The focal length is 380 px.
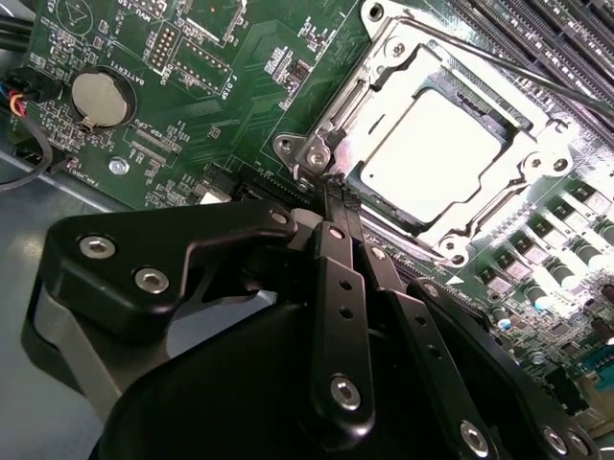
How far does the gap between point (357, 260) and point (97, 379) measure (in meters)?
0.078

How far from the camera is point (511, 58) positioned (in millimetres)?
130

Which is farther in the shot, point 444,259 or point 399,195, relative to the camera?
point 444,259

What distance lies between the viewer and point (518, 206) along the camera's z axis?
0.160 metres

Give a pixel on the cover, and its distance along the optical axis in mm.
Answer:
(384, 72), 130 mm

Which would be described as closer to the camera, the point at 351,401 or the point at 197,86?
the point at 351,401

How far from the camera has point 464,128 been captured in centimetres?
13.7

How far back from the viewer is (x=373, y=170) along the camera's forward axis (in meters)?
0.145

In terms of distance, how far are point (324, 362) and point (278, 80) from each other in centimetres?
10.6

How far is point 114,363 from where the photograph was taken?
0.065 m

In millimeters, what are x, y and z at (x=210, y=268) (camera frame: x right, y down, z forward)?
(-24, 10, 95)

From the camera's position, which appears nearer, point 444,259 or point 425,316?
point 425,316

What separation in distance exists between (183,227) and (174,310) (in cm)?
2.5

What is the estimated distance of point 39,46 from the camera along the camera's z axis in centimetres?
13.5

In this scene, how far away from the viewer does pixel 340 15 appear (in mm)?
127

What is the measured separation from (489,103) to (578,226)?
6.9 cm

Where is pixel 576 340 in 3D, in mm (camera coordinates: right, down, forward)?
(142, 59, 198)

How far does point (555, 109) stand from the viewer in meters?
0.139
